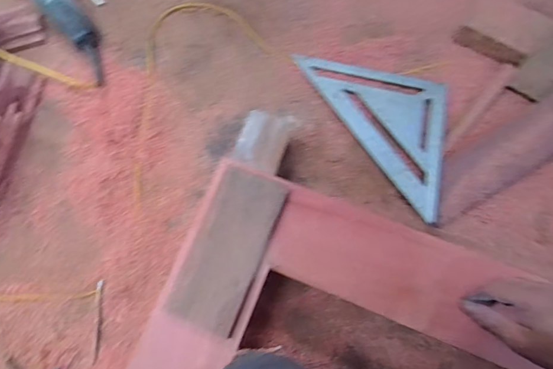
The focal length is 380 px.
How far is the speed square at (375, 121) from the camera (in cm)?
68.8
